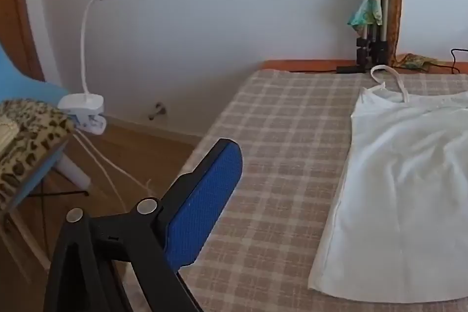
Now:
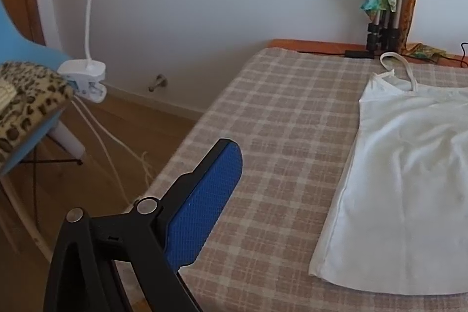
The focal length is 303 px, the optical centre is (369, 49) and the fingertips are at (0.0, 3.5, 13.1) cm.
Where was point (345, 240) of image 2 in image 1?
[342, 252]
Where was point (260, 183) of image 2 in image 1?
[259, 203]
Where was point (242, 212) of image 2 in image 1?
[243, 232]
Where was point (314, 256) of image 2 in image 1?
[312, 270]
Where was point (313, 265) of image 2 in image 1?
[311, 279]
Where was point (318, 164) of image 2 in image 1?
[314, 181]
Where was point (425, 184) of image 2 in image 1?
[420, 192]
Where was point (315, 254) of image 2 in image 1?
[313, 268]
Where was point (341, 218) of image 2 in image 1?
[337, 232]
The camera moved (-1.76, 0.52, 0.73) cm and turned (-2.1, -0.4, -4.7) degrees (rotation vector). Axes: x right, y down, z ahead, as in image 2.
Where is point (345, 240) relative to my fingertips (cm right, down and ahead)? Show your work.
Match in image 1: (342, 252)
Lens distortion: too large to triangulate
Depth ~ 25.7 cm
Right of the camera ~ -2.4 cm
Down from the camera ~ 18.9 cm
Offset = (right, down, depth) - fingertips = (-2.4, 18.9, 25.7) - (0.0, 3.5, 13.1) = (-2.4, 15.4, 12.6) cm
Would the fingertips close on that exact spot? no
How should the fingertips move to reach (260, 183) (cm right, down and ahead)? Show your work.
Match in image 1: (259, 203)
Lens distortion: too large to triangulate
Depth ~ 31.6 cm
Right of the camera ~ -12.8 cm
Down from the camera ~ 15.8 cm
Offset = (right, down, depth) - fingertips = (-12.8, 15.8, 31.6) - (0.0, 3.5, 13.1) = (-12.8, 12.3, 18.5) cm
Would the fingertips close on that exact spot? no
